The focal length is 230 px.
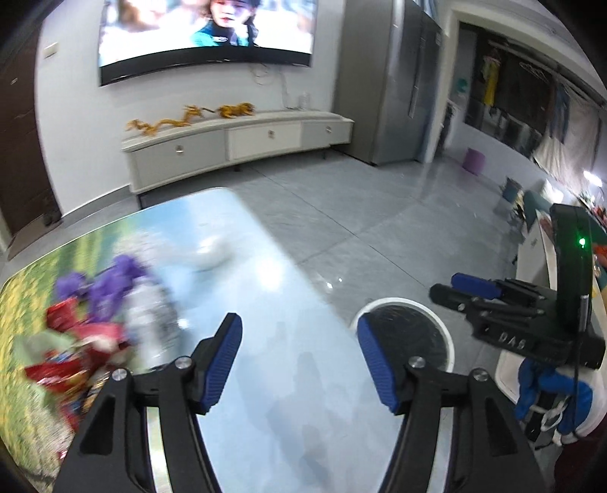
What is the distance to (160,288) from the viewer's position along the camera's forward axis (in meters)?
0.201

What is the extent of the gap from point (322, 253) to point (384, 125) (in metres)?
1.404

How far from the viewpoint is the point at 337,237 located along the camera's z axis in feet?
3.551

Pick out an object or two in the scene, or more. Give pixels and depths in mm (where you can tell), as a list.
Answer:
- grey fridge [386, 83]: 1396 mm
- purple bin [474, 161]: 2521 mm
- television [208, 34]
- printed table [265, 303]: 233 mm
- TV cabinet [235, 144]: 1315 mm
- clear plastic bag [151, 314]

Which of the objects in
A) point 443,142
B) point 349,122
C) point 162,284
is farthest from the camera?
point 443,142

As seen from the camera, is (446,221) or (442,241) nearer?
(442,241)

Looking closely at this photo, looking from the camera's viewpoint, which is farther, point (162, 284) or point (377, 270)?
point (377, 270)

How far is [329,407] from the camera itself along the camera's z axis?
160 millimetres

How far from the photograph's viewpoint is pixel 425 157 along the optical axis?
7.500 feet

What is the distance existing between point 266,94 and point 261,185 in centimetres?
79.3

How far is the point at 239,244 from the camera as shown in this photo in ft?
0.968

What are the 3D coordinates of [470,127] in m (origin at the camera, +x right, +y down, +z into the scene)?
(2.689, -2.030, 2.528)

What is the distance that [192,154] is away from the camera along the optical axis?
1.168 m

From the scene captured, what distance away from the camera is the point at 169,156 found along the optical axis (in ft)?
3.527

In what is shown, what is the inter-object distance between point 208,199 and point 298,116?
1436mm

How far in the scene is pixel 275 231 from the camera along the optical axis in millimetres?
1071

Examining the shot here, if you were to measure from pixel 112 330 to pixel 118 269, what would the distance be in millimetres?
64

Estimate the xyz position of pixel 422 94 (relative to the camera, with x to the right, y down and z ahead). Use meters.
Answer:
(1.215, -1.596, 1.663)
